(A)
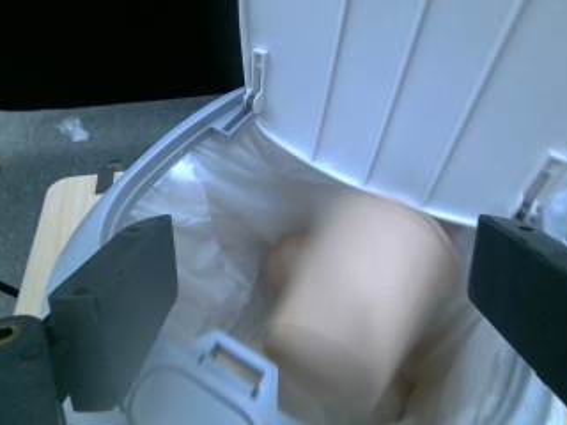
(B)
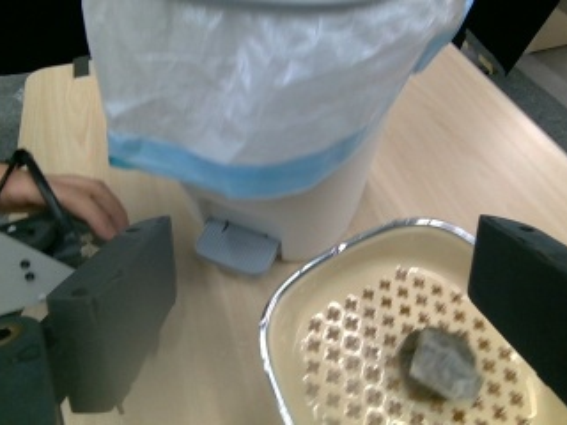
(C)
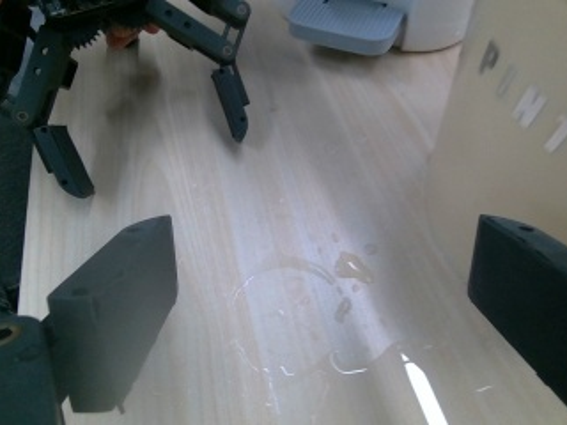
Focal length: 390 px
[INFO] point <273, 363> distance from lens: 6.6 inches
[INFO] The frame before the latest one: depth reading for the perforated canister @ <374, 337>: 8.3 inches
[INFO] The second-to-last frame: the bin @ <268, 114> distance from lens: 6.6 inches
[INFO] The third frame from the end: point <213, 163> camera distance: 8.5 inches
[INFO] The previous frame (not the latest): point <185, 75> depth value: 7.2 inches
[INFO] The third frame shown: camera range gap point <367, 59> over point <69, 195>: 1.5 inches
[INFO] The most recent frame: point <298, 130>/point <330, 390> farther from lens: Point <298, 130>
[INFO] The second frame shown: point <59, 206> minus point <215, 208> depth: -3.4 inches
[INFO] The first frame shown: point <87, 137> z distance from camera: 60.3 inches
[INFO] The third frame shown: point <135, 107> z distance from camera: 9.8 inches
